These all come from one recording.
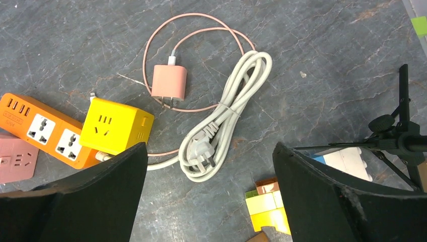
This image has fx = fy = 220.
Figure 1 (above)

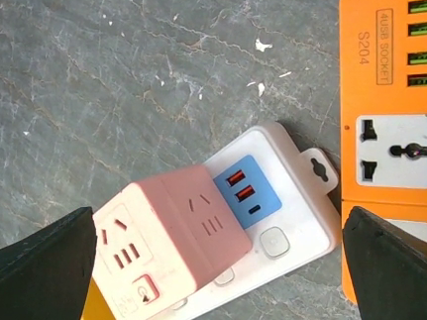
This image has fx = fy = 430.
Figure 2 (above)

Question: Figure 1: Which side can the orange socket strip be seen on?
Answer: left

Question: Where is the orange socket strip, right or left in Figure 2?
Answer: right

